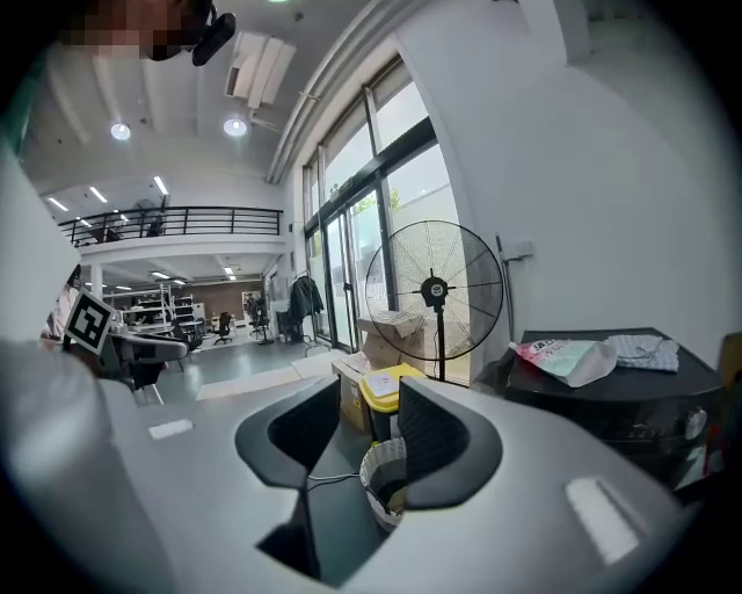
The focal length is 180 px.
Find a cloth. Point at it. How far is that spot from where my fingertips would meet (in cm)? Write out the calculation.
Where the fingertips would meet: at (355, 374), depth: about 10.7 cm
Cloth: at (305, 302), depth: about 312.7 cm
Forward = object depth - fingertip depth = 312.7 - 10.7 = 302.0 cm
Right of the fingertips: about -111.7 cm
Down from the fingertips: about 14.9 cm
Total distance = sqrt(forward^2 + right^2 + down^2) = sqrt(302.0^2 + (-111.7)^2 + 14.9^2) = 322.3 cm
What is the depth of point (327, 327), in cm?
374.3
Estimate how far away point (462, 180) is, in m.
0.994
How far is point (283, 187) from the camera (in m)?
4.391
